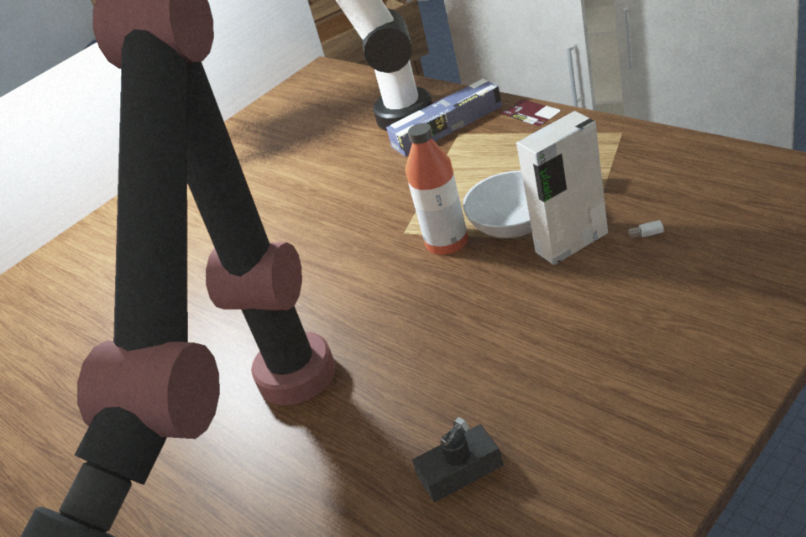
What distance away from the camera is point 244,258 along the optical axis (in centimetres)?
100.0

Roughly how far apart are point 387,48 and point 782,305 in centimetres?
74.0

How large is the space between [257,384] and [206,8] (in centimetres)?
45.7

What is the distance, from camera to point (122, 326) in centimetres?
73.7

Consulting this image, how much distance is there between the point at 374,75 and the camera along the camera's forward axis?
176.0 cm

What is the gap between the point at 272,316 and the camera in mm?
1054

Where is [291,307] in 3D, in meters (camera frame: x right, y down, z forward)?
(-0.127, 0.045, 1.047)

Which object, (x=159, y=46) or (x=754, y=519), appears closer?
(x=159, y=46)

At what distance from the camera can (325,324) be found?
4.003ft

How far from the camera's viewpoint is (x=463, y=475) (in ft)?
3.127

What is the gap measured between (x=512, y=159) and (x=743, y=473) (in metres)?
0.650

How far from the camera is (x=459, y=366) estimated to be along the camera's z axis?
1.103 m

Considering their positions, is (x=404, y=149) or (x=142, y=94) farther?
(x=404, y=149)

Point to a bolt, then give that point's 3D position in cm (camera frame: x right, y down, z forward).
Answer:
(455, 431), at (5.4, 16.7, 93.7)

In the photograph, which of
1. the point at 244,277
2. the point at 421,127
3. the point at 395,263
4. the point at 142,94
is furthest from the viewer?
the point at 395,263

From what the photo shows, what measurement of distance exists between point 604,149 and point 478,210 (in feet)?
0.761

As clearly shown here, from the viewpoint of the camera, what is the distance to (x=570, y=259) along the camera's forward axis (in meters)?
1.209

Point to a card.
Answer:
(531, 112)

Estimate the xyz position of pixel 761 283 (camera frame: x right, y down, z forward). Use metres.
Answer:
(0.428, 0.018, 1.096)
